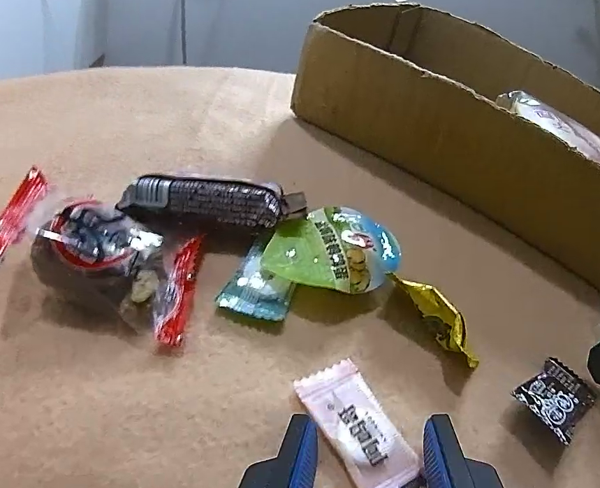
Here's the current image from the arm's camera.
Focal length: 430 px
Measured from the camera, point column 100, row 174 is 0.197m away.
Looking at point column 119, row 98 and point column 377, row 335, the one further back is point column 119, row 98.
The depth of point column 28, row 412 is 0.111m.
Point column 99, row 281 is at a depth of 0.131m.
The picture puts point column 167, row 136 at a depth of 0.225m.
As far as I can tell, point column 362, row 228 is 0.165m from the camera.
